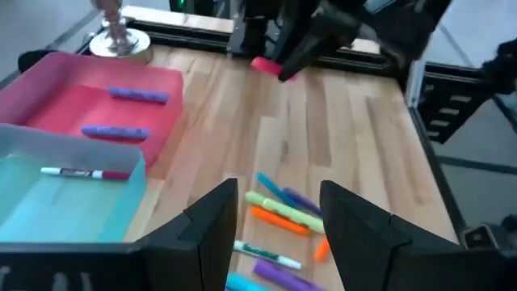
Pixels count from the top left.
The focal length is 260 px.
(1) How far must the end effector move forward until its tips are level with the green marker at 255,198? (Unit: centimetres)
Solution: around 23.8 cm
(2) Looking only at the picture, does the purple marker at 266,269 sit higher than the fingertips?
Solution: no
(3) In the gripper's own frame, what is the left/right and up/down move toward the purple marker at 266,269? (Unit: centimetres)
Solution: left by 0.2 cm / down by 19.3 cm
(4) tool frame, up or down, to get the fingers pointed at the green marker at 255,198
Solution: down
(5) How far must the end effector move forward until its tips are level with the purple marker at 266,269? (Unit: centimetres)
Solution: around 15.2 cm
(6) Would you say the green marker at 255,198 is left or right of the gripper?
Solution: left
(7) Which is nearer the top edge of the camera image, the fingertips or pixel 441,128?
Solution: pixel 441,128
